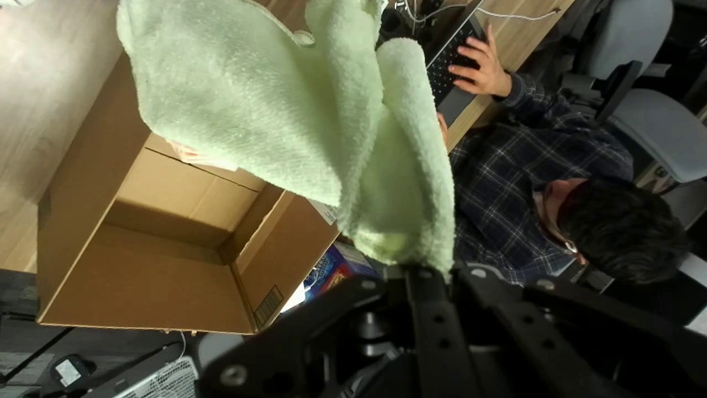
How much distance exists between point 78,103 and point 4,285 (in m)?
1.264

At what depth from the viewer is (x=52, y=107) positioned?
61.3cm

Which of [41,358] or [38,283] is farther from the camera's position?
[41,358]

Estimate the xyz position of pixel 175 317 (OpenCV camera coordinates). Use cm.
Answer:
(-29.1, 18.9, 65.8)

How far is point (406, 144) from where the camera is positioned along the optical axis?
0.147 meters

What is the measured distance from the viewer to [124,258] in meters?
0.698

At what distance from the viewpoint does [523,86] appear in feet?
3.525

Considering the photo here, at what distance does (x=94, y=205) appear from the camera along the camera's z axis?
49.9 centimetres

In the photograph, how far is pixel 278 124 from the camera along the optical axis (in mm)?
156

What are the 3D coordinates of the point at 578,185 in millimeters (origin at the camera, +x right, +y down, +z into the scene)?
(456, -32, 826)

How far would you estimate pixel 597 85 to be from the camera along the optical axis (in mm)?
1671

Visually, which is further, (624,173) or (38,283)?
(624,173)

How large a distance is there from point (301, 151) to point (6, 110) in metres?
0.656

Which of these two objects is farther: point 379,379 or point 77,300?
point 77,300

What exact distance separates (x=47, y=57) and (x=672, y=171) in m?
1.927

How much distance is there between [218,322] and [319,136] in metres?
0.644

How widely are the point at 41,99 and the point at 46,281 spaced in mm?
272

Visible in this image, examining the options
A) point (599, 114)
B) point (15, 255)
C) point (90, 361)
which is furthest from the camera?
point (90, 361)

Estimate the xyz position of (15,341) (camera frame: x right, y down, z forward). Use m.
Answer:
(-1.319, 0.546, 1.573)

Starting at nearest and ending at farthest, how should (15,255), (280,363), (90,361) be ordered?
(280,363)
(15,255)
(90,361)

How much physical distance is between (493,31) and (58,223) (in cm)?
98.2

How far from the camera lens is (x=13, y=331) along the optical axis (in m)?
1.546

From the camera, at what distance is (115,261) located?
26.84 inches
